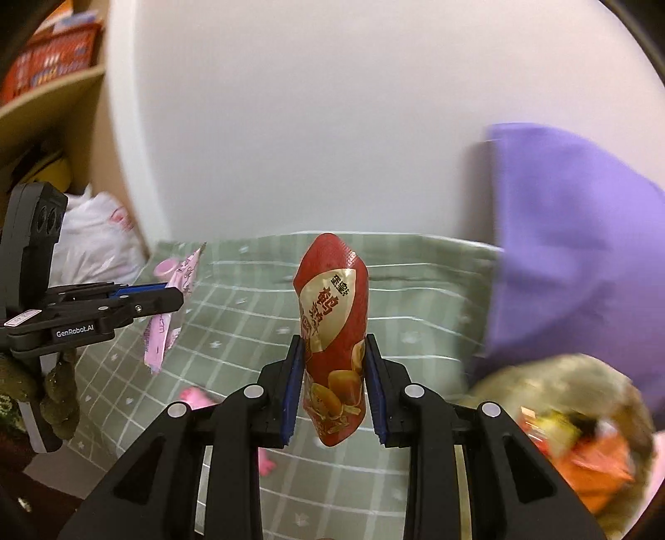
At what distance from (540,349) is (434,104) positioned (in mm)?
308

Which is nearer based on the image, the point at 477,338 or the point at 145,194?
the point at 477,338

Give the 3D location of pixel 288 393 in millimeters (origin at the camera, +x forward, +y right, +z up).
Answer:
(77, -14, -38)

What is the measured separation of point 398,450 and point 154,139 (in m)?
0.604

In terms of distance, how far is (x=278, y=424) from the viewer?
2.57 inches

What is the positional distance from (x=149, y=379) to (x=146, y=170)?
0.392m

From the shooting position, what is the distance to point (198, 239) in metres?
0.461

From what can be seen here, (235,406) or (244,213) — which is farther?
(244,213)

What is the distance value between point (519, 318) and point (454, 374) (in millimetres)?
100

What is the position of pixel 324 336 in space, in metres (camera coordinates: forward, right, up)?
(0.096, -0.003, -0.022)

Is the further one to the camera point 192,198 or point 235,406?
point 192,198

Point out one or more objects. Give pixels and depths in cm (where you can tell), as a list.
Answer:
- white plastic bag (96, 241)
- basket (540, 382): 14.8 cm
- red snack wrapper (333, 332): 9.4 cm
- pink wrapper (166, 316): 16.2 cm

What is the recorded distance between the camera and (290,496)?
0.618ft

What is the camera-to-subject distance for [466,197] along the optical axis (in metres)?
0.289

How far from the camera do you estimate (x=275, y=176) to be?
1.122 ft

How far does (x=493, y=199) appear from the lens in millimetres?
277

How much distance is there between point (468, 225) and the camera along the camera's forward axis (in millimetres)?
312

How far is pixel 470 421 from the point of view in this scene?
6.4 centimetres
